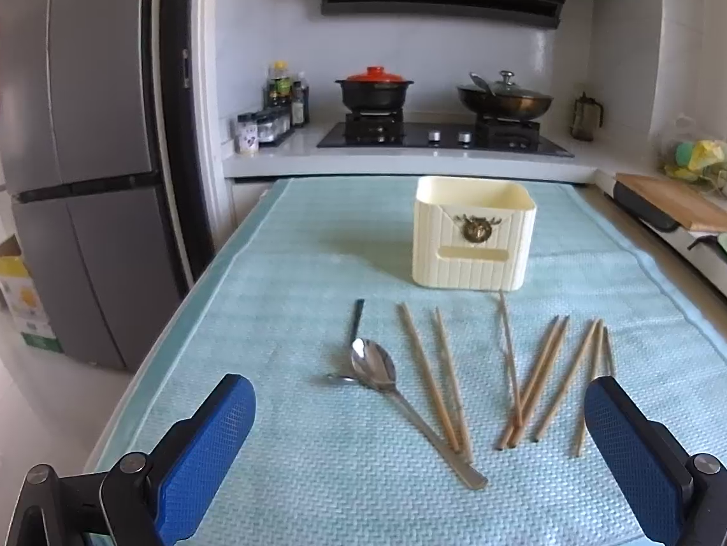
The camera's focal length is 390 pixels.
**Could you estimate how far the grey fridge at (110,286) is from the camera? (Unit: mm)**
1040mm

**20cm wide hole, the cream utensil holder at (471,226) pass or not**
Yes

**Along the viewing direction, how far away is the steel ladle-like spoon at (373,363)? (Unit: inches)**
15.5in

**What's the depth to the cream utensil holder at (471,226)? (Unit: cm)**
50.4cm

